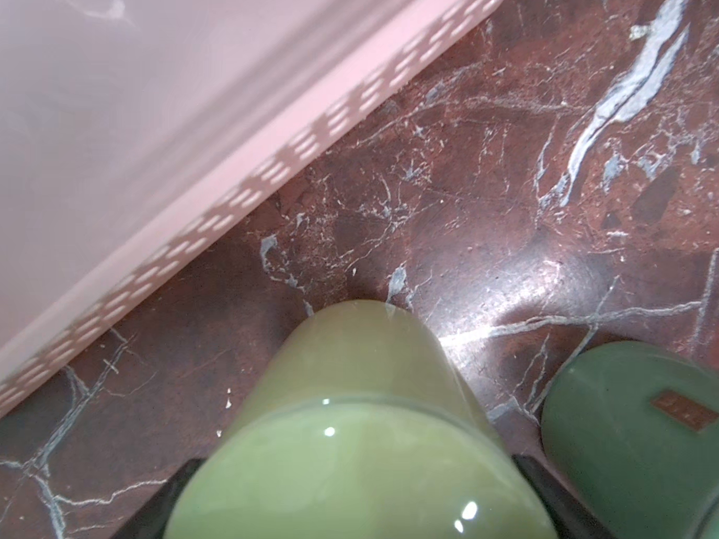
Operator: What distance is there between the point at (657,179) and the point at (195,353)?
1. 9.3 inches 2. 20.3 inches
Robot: 1
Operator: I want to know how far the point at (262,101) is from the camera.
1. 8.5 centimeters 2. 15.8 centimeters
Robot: 2
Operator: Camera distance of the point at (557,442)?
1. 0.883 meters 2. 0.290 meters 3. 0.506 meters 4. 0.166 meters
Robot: 4
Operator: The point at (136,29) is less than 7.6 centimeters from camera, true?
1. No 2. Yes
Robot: 1
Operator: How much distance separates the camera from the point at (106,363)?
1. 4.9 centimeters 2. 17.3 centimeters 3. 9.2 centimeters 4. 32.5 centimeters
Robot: 2
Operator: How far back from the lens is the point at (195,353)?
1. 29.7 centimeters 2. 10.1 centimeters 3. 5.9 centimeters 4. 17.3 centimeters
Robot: 4
